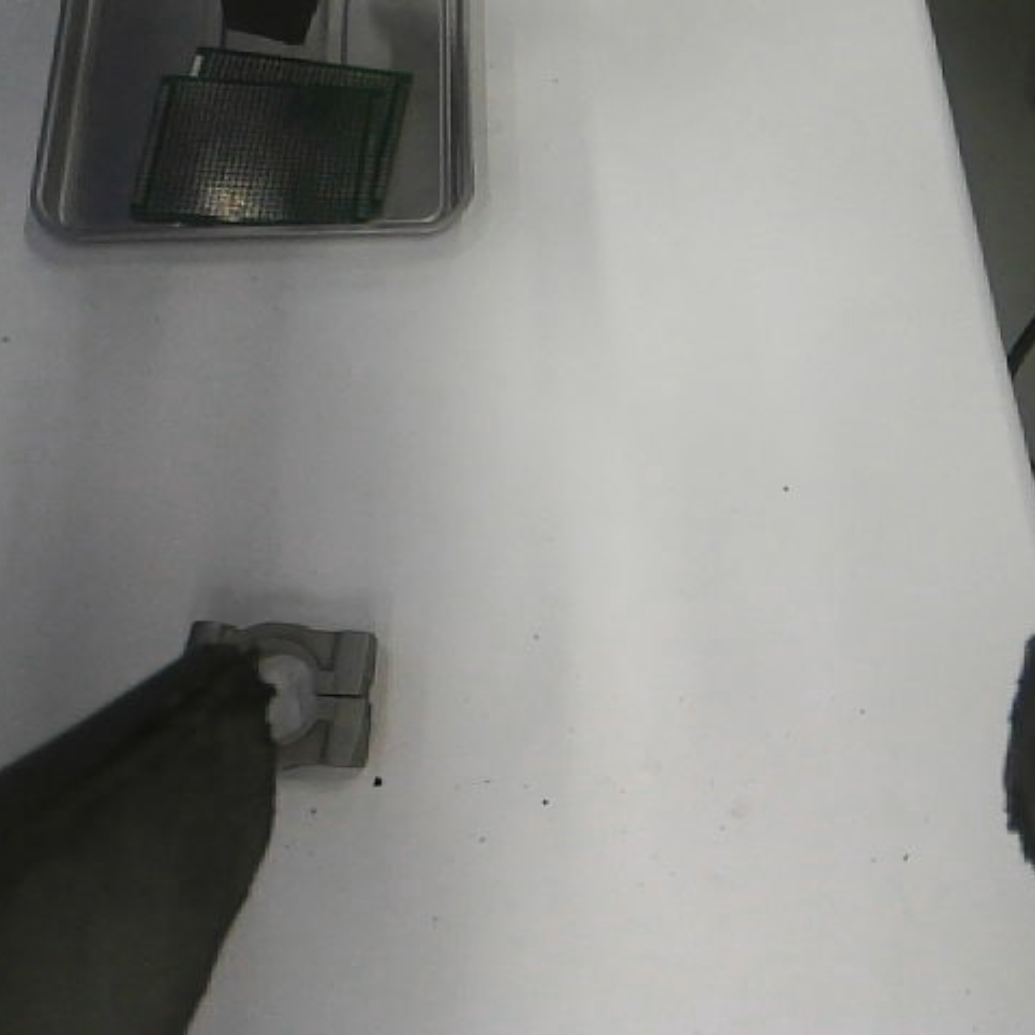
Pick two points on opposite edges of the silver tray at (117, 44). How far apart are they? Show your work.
Actual span ≈ 15.2 cm
Opposite edges: (44, 120), (468, 120)
Span in the image = 468 - 44 = 424 px
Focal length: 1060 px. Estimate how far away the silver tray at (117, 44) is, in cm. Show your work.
Distance from the camera = focal length · actual span / span in the image = 1060 · 15.2 / 424 = 38.0 cm
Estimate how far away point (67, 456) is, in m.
0.346
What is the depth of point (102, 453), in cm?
34.7
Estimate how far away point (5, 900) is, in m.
0.069
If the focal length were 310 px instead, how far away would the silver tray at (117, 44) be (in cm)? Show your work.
Distance from the camera = focal length · actual span / span in the image = 310 · 15.2 / 424 = 11.1 cm
